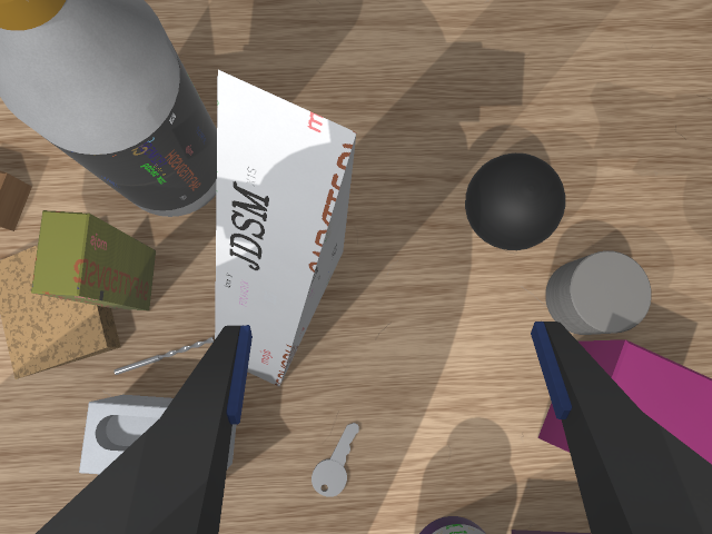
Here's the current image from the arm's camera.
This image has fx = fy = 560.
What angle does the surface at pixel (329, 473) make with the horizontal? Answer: 0°
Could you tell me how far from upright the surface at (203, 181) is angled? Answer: 0°
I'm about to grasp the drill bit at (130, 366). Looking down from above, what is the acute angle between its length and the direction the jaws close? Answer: 18°
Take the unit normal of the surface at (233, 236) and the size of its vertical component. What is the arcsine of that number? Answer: 25°
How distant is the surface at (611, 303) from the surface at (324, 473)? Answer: 0.181m
